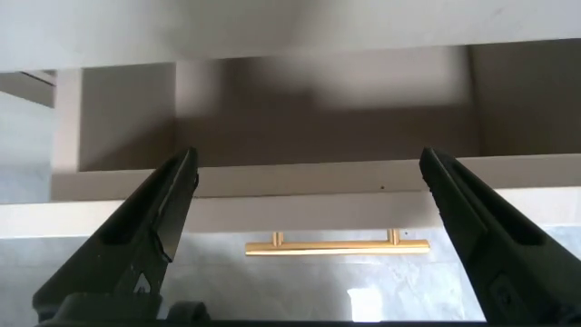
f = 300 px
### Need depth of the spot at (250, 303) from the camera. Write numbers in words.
Six hundred fifty-six millimetres

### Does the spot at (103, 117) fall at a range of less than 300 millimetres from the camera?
Yes

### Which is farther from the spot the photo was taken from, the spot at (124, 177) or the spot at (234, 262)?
The spot at (234, 262)

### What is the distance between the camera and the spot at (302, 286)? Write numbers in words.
Six hundred fifty-six millimetres

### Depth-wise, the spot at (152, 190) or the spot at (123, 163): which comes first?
The spot at (152, 190)

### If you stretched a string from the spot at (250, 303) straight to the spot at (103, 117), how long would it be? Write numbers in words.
Five hundred forty-nine millimetres

